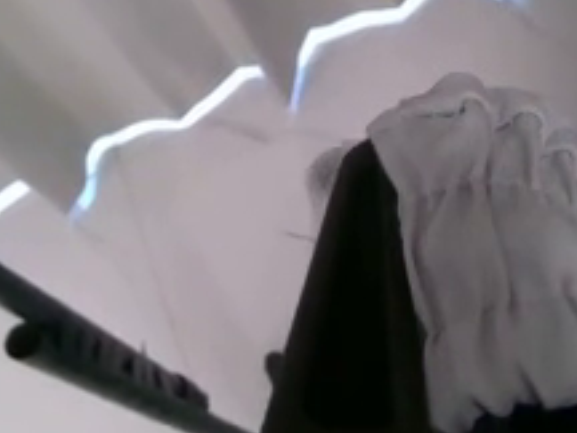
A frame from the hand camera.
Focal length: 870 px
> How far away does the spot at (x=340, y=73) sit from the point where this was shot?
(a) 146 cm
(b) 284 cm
a
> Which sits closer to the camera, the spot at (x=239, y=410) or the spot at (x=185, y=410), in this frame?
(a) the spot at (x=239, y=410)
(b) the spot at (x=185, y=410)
b
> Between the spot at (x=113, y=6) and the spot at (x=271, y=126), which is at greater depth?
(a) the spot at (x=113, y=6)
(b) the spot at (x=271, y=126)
b
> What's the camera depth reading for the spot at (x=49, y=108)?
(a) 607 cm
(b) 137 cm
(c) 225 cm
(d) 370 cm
b
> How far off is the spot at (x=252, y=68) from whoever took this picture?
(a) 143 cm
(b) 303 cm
a
